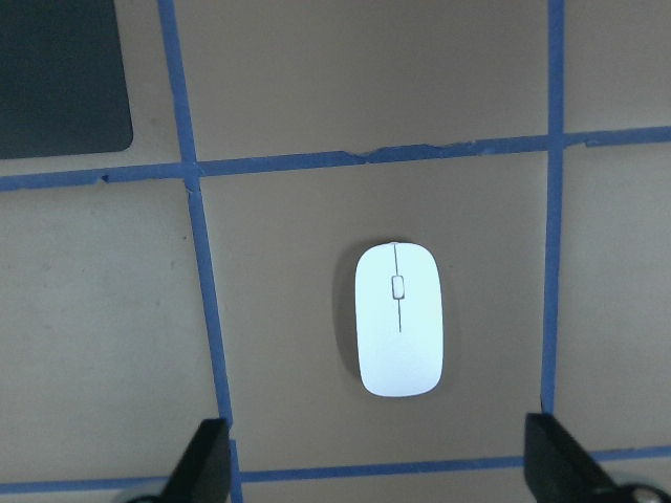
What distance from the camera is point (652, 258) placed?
0.334m

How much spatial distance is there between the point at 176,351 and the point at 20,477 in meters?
0.176

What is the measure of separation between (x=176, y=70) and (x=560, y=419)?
1.200 feet

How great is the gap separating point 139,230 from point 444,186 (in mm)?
208

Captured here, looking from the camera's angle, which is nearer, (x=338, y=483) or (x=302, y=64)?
(x=302, y=64)

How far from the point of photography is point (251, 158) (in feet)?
1.052

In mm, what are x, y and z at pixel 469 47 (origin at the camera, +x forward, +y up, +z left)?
(302, 127, -82)

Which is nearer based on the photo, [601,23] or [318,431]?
[601,23]

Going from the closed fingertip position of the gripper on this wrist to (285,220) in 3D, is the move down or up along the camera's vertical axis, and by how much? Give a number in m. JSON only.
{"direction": "up", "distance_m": 0.079}

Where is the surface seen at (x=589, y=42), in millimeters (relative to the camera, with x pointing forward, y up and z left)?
(301, 130, -156)

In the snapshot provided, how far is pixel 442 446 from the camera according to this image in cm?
37.3

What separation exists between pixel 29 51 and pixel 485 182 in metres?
0.303

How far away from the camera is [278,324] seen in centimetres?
35.0

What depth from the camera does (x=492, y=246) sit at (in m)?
0.333

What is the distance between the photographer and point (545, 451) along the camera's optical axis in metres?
0.130

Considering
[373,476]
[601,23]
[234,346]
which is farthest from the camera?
[373,476]

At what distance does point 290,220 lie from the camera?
0.331 metres

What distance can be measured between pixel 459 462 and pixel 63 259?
328 mm

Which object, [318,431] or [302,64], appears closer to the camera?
[302,64]

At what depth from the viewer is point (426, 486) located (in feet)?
1.253

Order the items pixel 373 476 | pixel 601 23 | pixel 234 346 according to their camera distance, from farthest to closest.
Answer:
pixel 373 476, pixel 234 346, pixel 601 23

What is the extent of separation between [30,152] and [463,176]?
0.286 m

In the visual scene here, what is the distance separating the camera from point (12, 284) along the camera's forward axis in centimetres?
34.5

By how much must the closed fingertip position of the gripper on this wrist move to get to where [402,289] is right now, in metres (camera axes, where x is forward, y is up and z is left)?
(0.162, 0.032, -0.031)

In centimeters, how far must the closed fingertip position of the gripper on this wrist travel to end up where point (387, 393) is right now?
19.3

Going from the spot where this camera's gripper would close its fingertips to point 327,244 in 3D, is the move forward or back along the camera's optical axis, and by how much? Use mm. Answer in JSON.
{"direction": "forward", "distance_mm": 174}

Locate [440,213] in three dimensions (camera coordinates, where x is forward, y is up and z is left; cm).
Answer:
(32.8, 2.6, -6.9)
